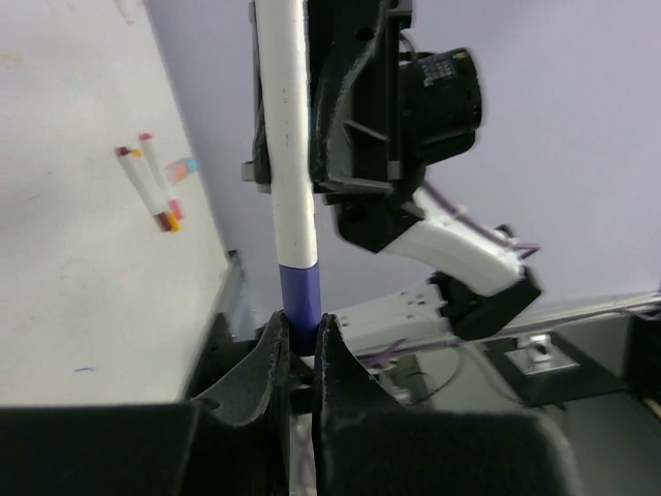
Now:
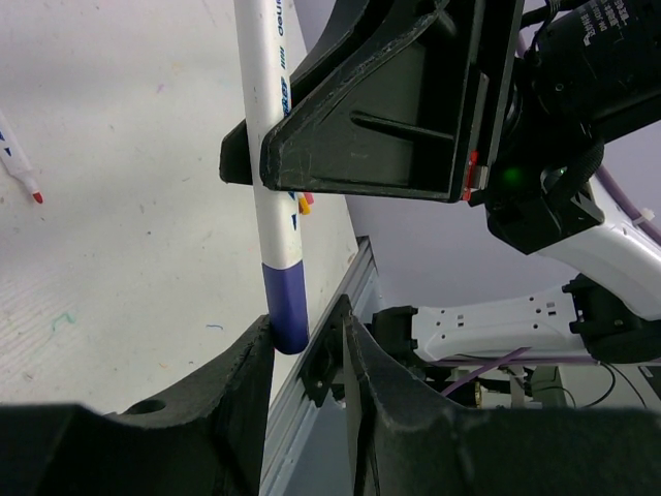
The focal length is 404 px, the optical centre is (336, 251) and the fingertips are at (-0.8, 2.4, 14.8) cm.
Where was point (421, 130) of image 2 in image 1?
[371, 133]
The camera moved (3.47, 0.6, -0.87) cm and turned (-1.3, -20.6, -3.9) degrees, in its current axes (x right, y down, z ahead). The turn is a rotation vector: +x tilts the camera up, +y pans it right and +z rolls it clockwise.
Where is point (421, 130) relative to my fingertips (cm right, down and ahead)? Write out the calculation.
Match in image 1: (371, 133)
Lens distortion: small
Without the rotation = (371, 133) rotated by (1.3, 20.6, 3.9) degrees = (540, 118)
Shift in x = 540 - 421 = 119 px
Pixels from centre = 540 - 336 = 204 px
Depth = (focal length * move right - pixels from centre * move ahead) / shift = (404 * 3.47 - 204 * (-0.87)) / 119 = (1401.88 - (-177.48)) / 119 = 1579.36 / 119 = 13.3 cm
Right of the camera = (x - centre x) * depth / focal length = (421 - 336) * 13.3 / 404 = 2.8 cm
Down from the camera = (y - centre y) * depth / focal length = (130 - 251) * 13.3 / 404 = -4.0 cm
From the fingertips = (right, down, depth) - fingertips = (2.8, -4.0, 13.3) - (-0.8, 2.4, 14.8) = (3.6, -6.4, -1.5) cm
Is that point where the fingertips would close? no
